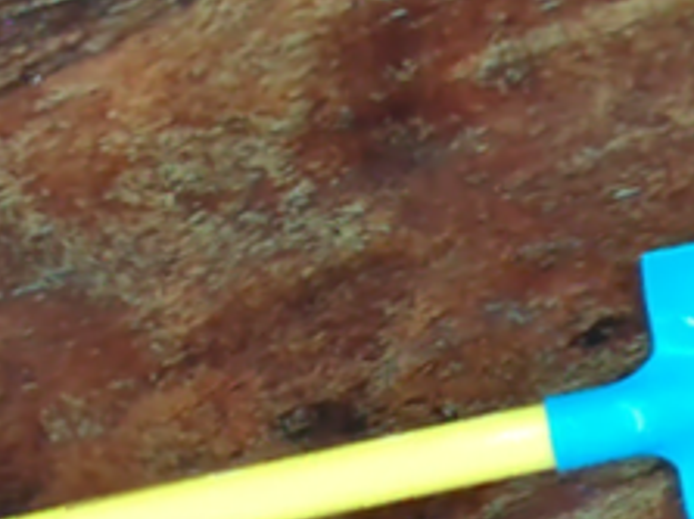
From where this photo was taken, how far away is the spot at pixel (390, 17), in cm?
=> 44
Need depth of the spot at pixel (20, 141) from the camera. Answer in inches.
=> 18
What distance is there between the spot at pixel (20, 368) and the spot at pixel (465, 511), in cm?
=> 15
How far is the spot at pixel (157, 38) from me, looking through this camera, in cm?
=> 44
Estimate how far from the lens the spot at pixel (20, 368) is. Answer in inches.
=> 18
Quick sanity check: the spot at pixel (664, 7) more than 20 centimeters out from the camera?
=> Yes.
